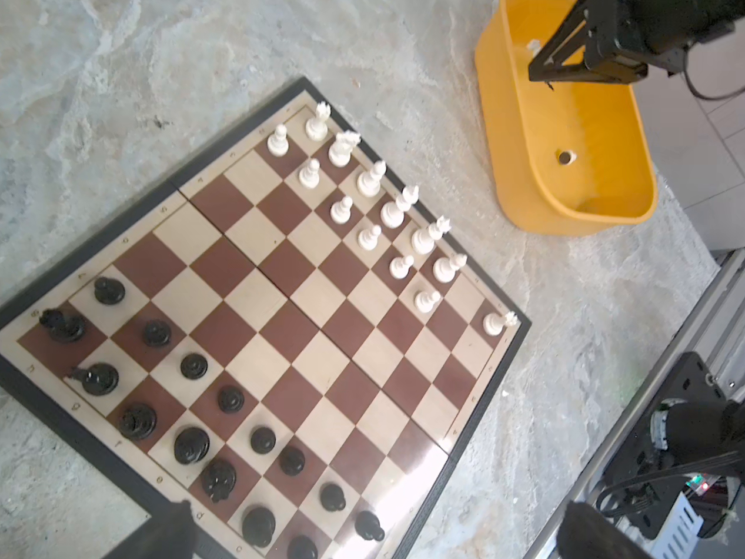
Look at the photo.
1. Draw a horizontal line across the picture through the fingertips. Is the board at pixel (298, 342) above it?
yes
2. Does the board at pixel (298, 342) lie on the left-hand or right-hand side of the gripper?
left
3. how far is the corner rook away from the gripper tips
27.2 centimeters
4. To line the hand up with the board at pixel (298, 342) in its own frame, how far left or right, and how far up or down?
5.4 centimeters left, 6.8 centimeters down
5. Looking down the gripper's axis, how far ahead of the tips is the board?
18.0 centimeters
